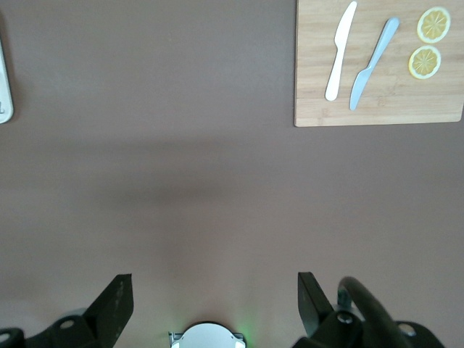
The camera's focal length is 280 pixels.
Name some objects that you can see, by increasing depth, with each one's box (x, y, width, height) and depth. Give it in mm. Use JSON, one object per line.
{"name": "lemon slice", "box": [417, 7, 34, 37], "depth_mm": 516}
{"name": "light blue knife", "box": [349, 17, 50, 93], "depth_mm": 516}
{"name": "white knife", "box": [325, 1, 32, 101], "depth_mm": 521}
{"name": "lemon slice", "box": [409, 46, 32, 34], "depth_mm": 533}
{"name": "wooden cutting board", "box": [295, 0, 169, 127], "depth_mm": 550}
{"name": "white plastic object", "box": [0, 41, 13, 82], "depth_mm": 556}

